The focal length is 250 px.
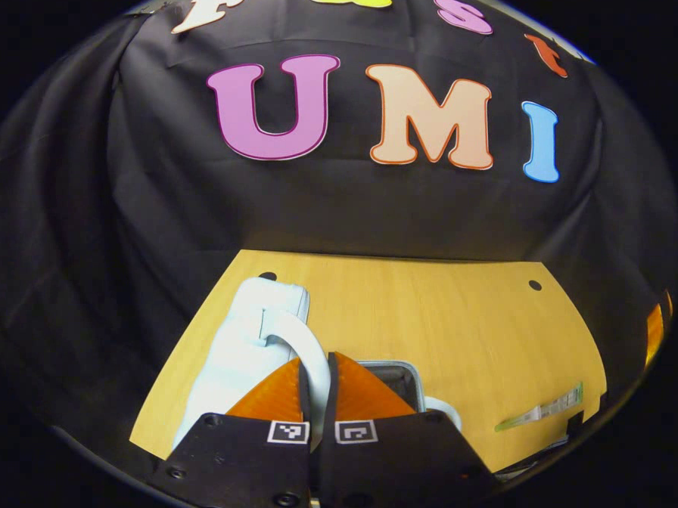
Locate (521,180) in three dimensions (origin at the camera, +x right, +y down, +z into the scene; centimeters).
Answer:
(52.1, -23.3, 50.9)

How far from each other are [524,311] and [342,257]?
566 mm

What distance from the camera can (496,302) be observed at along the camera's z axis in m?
0.540

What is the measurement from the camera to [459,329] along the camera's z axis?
478mm

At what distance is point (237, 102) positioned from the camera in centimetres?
41.6

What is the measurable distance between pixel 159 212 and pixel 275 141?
1.504 ft

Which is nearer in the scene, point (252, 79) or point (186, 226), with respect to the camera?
point (252, 79)

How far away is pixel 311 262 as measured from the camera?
689 millimetres

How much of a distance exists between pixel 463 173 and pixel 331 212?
0.362m

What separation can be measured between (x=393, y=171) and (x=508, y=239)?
17.67 inches

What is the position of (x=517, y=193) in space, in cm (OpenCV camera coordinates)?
(51.5, -19.5, 53.5)

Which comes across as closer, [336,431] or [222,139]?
[336,431]

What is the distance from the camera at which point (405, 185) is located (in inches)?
21.72

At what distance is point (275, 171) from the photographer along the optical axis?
0.545m

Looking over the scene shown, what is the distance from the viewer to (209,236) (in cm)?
69.7

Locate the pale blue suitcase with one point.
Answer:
(240,349)

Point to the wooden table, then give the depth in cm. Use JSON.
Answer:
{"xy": [442, 311], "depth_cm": 52.9}

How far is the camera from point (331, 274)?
646mm

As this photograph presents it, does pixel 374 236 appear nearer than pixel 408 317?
No
